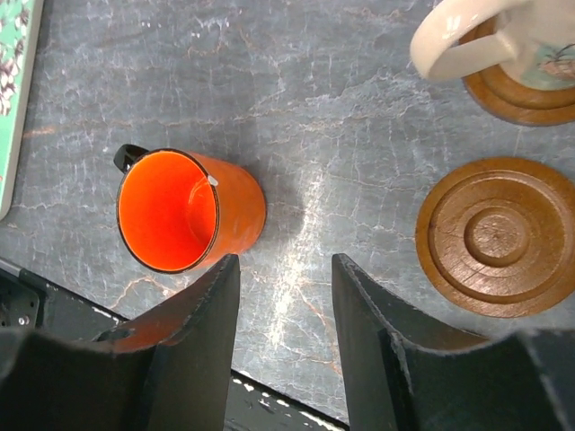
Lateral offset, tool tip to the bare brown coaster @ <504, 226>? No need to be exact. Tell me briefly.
From here, 0.15 m to the right.
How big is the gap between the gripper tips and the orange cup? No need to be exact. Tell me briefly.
Estimated at 0.21 m.
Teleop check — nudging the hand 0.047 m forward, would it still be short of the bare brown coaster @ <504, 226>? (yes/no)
yes
